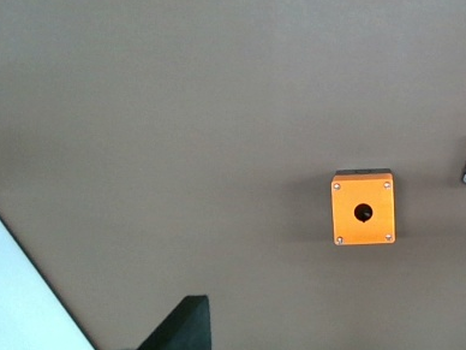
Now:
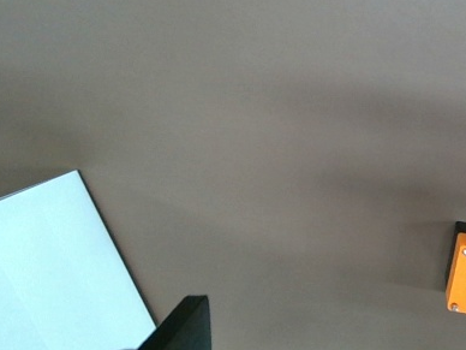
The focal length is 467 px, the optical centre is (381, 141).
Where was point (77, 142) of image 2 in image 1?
out of view
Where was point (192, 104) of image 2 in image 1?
[80, 109]
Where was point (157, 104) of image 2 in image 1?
[48, 116]
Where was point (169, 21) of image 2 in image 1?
[46, 39]
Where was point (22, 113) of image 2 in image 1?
out of view
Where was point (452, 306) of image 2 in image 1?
[338, 240]
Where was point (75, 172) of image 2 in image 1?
out of view
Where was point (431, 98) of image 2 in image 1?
[287, 63]
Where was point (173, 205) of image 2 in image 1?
[79, 208]
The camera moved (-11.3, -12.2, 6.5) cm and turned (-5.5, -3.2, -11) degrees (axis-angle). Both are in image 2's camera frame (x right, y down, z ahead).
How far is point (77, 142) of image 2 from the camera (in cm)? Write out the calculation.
Same point in image 1: out of view, so can't triangulate
Depth by eye ~ 55.0 cm
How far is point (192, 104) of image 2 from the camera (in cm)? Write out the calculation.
Same point in image 1: (80, 109)
Lens distortion: small
Corrected for the turn = (80, 109) rotated by (5.5, 3.2, 11) degrees = (126, 12)
Parallax in y = 12 - 104 = -92 px
Pixels from centre = 12 - 141 = -129 px
Depth = (focal length * move down - pixels from centre * move ahead) / parallax = (467 * (-12.2) - (-129) * 6.5) / (-92) = (-5697.4 - (-838.5)) / (-92) = -4858.9 / (-92) = 52.8 cm
